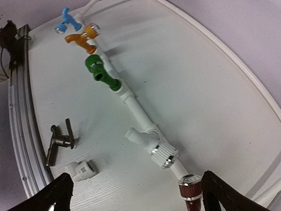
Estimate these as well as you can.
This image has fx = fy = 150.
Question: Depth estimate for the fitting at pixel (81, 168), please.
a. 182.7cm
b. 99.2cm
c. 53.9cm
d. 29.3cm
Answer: d

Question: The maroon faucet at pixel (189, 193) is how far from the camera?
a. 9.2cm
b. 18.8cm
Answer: b

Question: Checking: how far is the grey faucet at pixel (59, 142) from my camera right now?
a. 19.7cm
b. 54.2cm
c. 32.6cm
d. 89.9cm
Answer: c

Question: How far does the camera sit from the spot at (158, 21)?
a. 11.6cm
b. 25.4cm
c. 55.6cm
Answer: c

